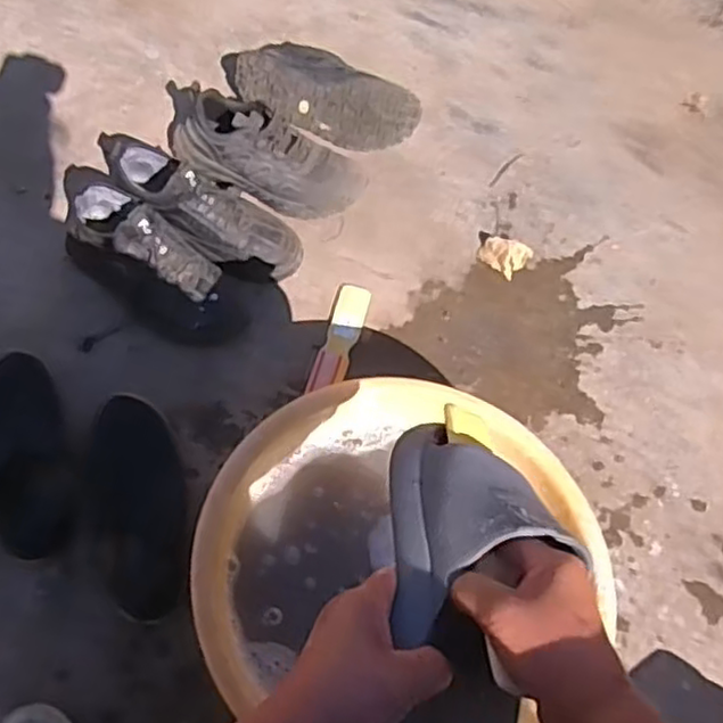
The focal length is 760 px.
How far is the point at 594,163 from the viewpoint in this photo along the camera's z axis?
1.275m

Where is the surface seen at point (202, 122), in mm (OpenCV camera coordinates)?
(-236, -353, 1089)

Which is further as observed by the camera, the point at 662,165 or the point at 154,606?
the point at 662,165

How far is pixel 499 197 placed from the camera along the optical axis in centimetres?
121.3

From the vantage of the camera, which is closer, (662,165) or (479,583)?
(479,583)

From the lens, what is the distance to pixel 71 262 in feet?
3.360

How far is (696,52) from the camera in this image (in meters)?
1.477

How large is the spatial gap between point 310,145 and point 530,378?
0.462 metres

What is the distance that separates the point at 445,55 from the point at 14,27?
76.8 cm

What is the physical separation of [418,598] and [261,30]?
3.835 feet

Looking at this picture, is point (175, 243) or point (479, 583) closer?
point (479, 583)

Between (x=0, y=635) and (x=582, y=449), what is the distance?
0.736m

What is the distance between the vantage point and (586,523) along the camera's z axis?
0.813 metres

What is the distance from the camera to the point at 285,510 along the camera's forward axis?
0.839 metres

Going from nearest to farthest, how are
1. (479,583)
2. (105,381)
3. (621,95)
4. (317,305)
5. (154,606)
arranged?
(479,583) < (154,606) < (105,381) < (317,305) < (621,95)

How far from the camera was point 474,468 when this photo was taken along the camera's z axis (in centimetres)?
50.6

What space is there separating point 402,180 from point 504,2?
54.0 cm

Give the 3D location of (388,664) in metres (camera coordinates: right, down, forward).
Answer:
(0.013, 0.159, 0.409)

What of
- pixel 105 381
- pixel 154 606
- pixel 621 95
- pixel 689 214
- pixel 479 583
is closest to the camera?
pixel 479 583

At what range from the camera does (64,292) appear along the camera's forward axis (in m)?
1.008

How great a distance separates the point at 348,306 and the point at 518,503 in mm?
619

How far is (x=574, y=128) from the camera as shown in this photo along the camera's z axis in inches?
51.39

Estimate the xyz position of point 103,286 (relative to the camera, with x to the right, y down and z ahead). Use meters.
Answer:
(-0.357, -0.104, 1.017)
